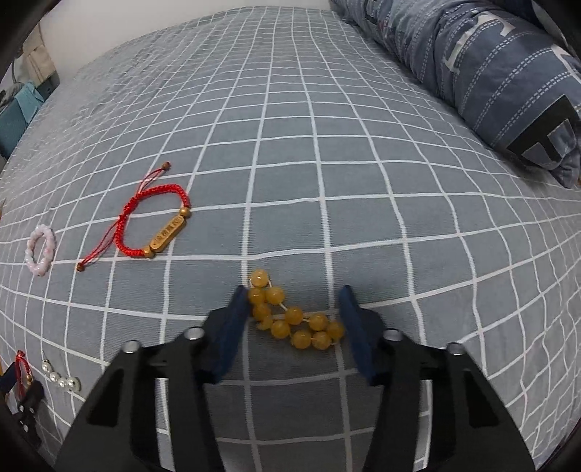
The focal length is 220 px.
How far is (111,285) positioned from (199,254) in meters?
0.073

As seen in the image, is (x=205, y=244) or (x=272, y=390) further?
(x=205, y=244)

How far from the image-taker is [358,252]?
12.8cm

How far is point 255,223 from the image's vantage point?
0.455 feet

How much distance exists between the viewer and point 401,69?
1.133 feet

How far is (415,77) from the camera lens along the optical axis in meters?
0.324

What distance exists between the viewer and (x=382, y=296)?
4.53 inches

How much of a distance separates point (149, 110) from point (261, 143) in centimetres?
22.0

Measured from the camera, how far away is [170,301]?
11.2 centimetres

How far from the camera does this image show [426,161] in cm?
17.3

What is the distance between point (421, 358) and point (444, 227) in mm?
106

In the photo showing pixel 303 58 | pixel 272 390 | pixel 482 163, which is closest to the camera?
pixel 272 390

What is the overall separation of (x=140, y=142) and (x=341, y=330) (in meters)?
0.268

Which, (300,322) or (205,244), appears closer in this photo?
(300,322)

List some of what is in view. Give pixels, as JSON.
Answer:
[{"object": "pearls", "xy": [74, 383]}, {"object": "pink bracelet", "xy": [40, 251]}, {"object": "rolled blue quilt", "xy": [490, 65]}]

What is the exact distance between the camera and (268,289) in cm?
11.6

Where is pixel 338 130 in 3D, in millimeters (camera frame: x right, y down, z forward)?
(40, -100, 191)

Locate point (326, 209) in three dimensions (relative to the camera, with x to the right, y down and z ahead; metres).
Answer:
(0.019, -0.018, 0.144)
